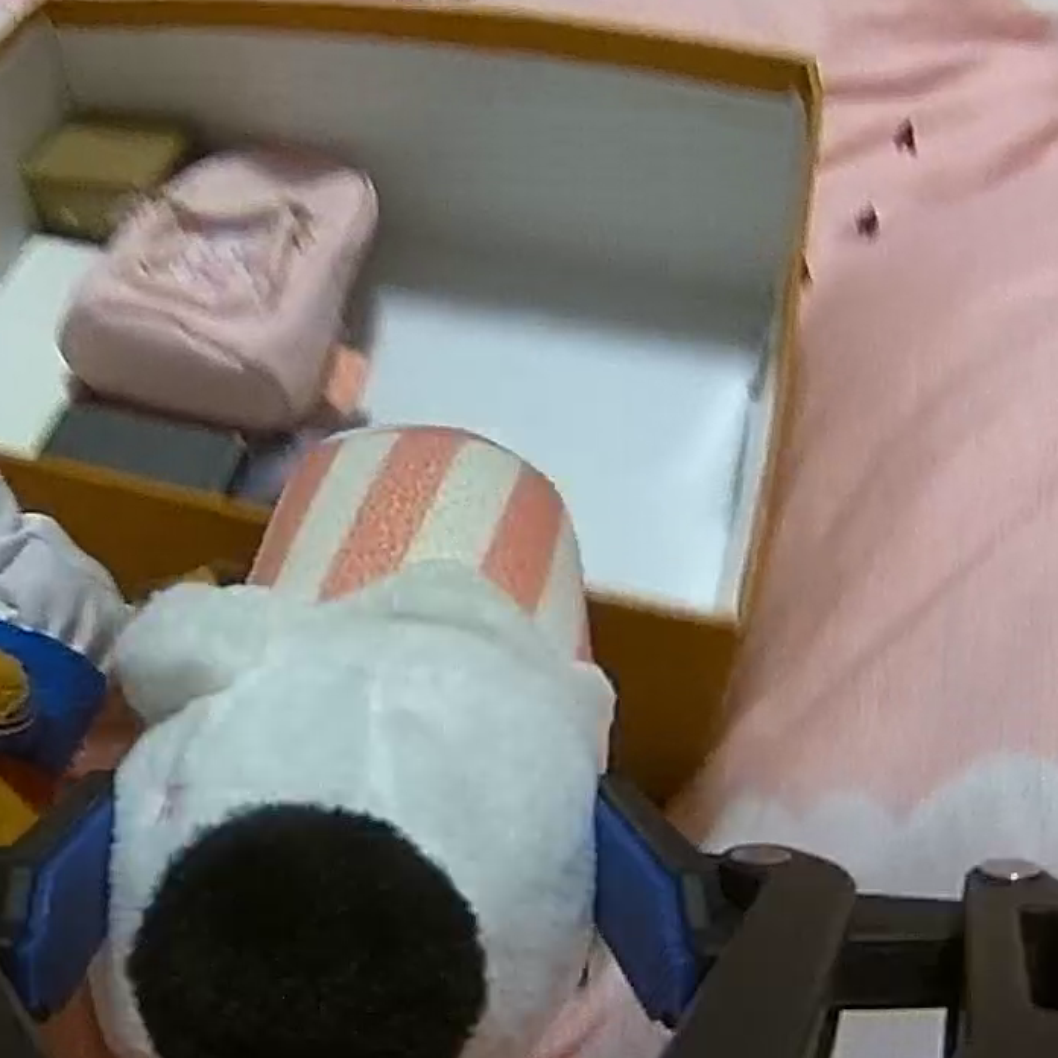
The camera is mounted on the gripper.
width of the small tan carton - 5.7 cm
pink pouch pixel - column 228, row 295
depth to the white plush at pixel column 365, row 721 - 12.3 cm
